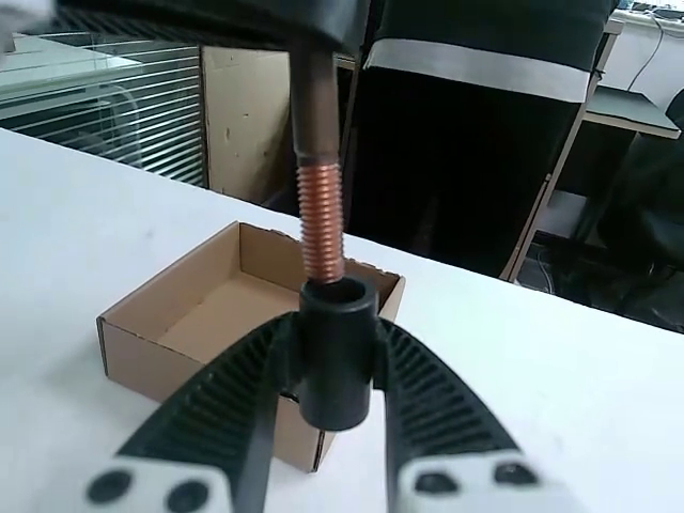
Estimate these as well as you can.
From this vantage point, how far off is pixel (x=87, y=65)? Roughly 865mm.
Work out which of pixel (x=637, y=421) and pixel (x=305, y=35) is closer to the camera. That's pixel (x=305, y=35).
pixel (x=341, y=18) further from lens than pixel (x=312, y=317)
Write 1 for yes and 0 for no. 0
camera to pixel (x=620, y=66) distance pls 1511mm or so.
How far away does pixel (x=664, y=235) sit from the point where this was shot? Approximately 1315mm.
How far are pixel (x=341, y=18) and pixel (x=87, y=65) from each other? Approximately 948mm.
